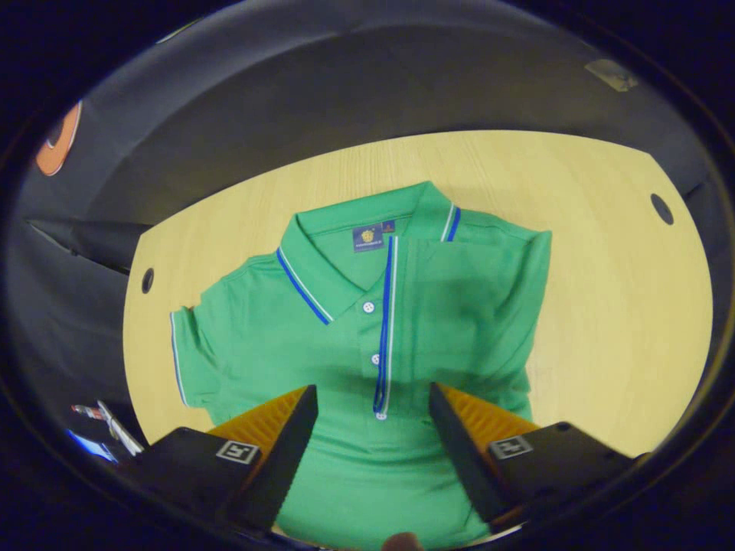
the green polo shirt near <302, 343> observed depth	20.0 centimetres.
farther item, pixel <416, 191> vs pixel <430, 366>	Pixel <416, 191>.
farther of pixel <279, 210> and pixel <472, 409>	Pixel <279, 210>.
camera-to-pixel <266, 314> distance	21.8 centimetres.
